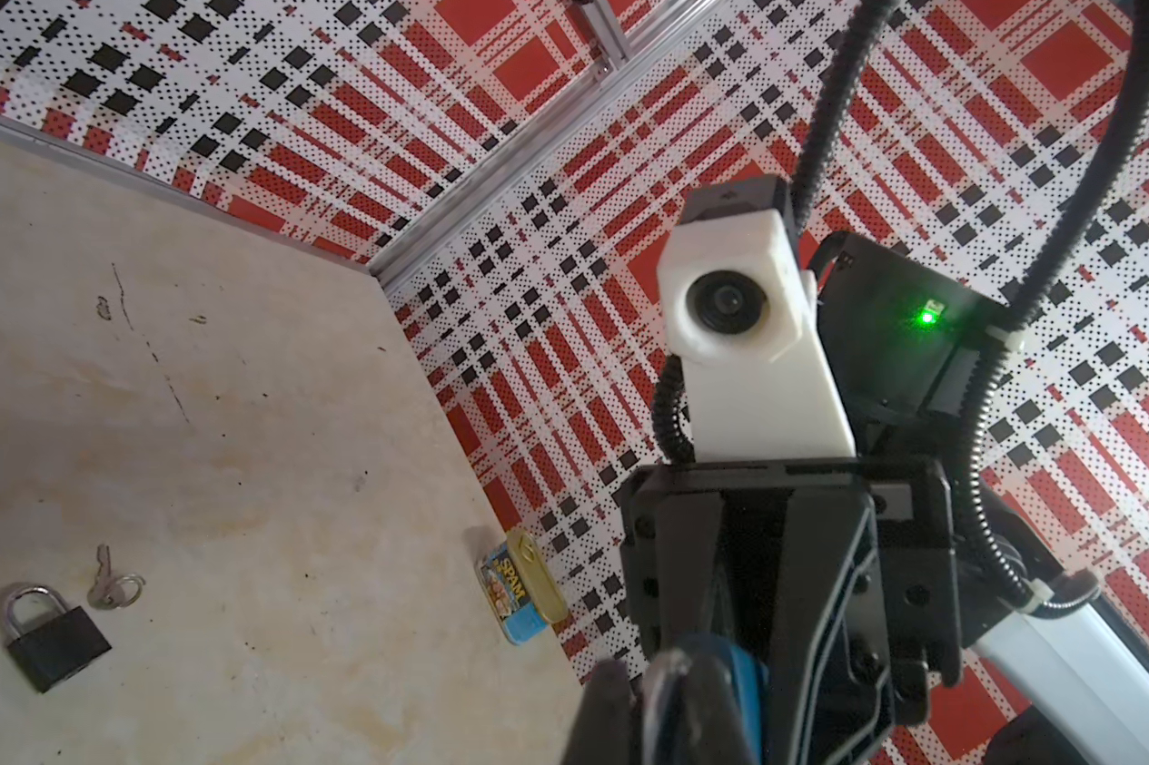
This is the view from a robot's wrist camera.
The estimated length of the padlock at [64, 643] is 5.5 centimetres.
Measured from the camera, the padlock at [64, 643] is 31.7 centimetres away.
